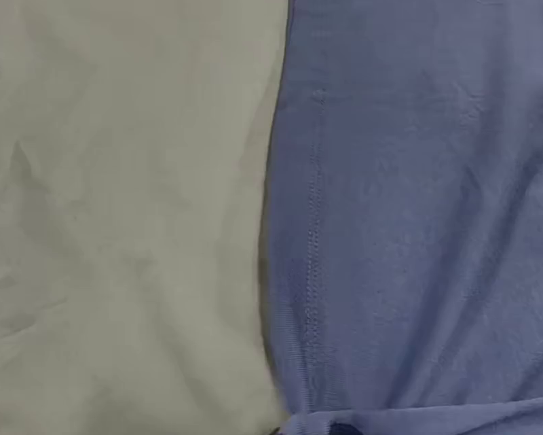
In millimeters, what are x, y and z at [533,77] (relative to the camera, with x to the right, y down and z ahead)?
(163, -95, 199)

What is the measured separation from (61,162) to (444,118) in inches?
7.68

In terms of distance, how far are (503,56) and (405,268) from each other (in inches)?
6.50

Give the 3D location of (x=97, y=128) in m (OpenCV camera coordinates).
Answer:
(-0.089, -0.046, 0.184)

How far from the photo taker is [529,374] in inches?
5.57

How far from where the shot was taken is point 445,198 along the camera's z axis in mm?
172

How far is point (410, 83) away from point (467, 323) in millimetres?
128

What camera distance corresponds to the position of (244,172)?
0.568ft

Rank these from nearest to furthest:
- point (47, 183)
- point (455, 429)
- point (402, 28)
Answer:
point (455, 429) < point (47, 183) < point (402, 28)

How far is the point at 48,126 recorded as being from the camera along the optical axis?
18.8cm

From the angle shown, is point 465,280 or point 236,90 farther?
point 236,90

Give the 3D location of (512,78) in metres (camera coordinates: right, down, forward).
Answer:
(0.144, -0.089, 0.198)

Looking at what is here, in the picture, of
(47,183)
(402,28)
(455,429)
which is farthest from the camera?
(402,28)

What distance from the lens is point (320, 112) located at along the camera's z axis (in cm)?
18.7

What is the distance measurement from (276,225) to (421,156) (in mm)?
77

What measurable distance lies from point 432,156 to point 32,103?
0.734ft

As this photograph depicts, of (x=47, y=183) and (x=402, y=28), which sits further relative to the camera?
(x=402, y=28)

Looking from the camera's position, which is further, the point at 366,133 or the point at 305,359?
the point at 366,133

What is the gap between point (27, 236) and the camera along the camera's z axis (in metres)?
0.159

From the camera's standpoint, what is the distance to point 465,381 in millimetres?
143

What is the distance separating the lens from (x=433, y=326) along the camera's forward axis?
0.501ft

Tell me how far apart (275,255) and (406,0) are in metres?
0.213

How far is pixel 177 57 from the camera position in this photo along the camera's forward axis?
0.207 metres
